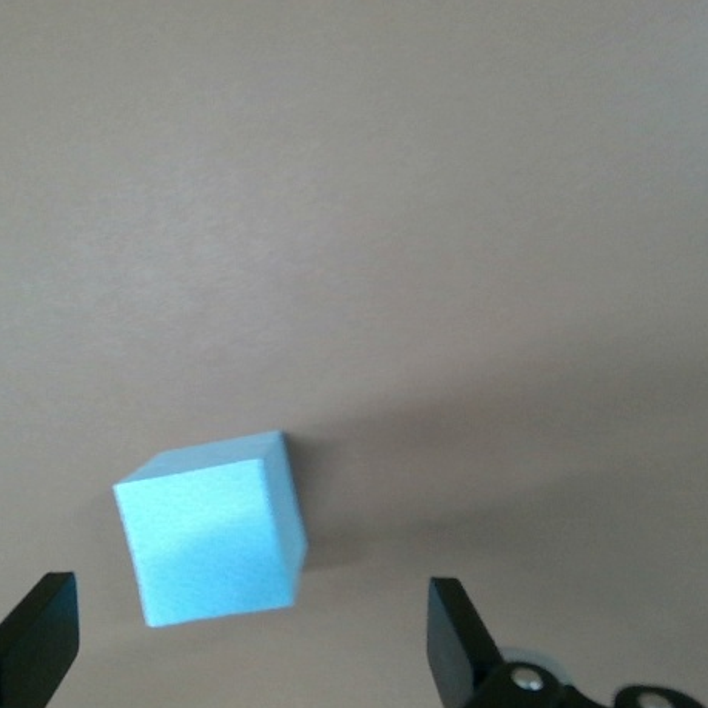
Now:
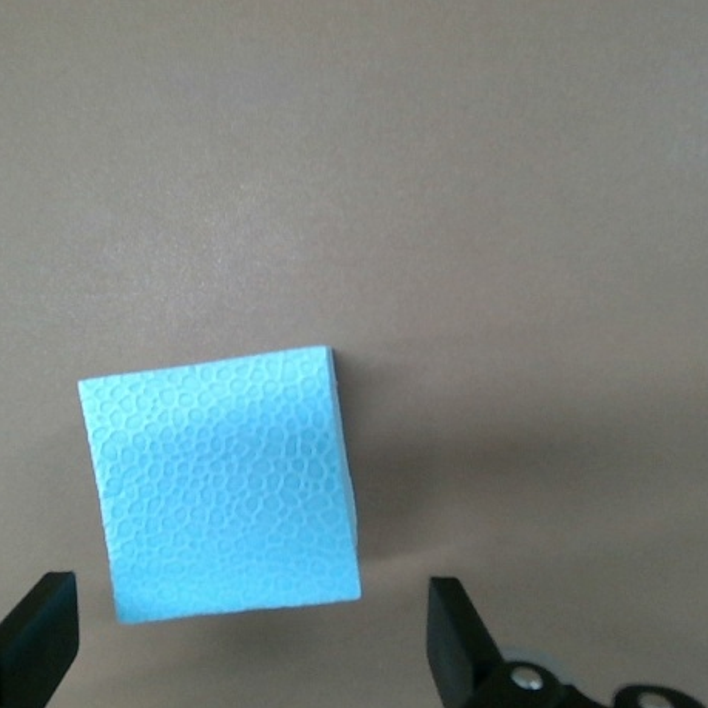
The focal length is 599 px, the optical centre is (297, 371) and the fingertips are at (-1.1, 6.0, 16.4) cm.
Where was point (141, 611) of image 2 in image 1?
[161, 621]
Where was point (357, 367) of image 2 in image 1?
[302, 442]
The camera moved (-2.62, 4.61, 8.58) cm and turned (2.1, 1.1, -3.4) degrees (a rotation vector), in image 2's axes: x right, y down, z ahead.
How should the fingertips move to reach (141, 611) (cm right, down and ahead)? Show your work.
Same point in image 1: (161, 621)
Lens distortion: small, but the shift is too small to rely on once the turn is undone
Depth ≈ 14.6 cm
Right of the camera = (x − centre x) × depth ÷ focal length = (141 − 297) × 14.6 ÷ 599 = -3.8 cm
Down from the camera = (y − centre y) × depth ÷ focal length = (611 − 371) × 14.6 ÷ 599 = 5.8 cm
Offset = (right, down, depth) − fingertips = (-3.8, 5.8, 14.6) − (-1.1, 6.0, 16.4) = (-2.7, -0.2, -1.8) cm
Is that point where the fingertips would close? maybe
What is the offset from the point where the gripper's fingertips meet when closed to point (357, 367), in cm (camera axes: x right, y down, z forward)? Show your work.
Same point in image 1: (302, 442)
Lens distortion: small
Corrected for the turn = (302, 442) rotated by (-2.1, -1.1, 3.4) degrees = (286, 464)
Disparity in y = 464 − 367 = 97 px
Pixels from centre = 464 − 371 = 93 px
Depth = (focal length × move down − pixels from centre × move ahead) ÷ disparity = (599 × 4.61 − 93 × 8.58) ÷ 97 = (2761.39 − 797.94) ÷ 97 = 1963.45 ÷ 97 = 20.2 cm
Right of the camera = (x − centre x) × depth ÷ focal length = (357 − 297) × 20.2 ÷ 599 = 2.0 cm
Down from the camera = (y − centre y) × depth ÷ focal length = (367 − 371) × 20.2 ÷ 599 = -0.1 cm
Offset = (right, down, depth) − fingertips = (2.0, -0.1, 20.2) − (-1.1, 6.0, 16.4) = (3.1, -6.1, 3.8) cm
Is that point where the fingertips would close? no
